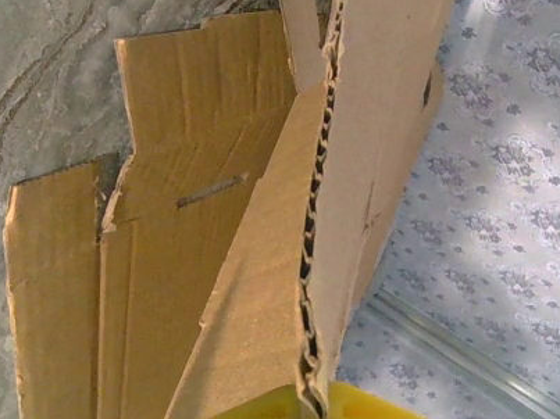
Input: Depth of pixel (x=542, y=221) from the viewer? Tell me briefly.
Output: Depth: 582 mm.
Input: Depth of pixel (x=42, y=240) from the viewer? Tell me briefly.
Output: Depth: 244 mm.
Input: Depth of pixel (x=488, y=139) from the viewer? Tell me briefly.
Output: Depth: 566 mm.
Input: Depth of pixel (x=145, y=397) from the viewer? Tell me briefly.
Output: Depth: 397 mm.
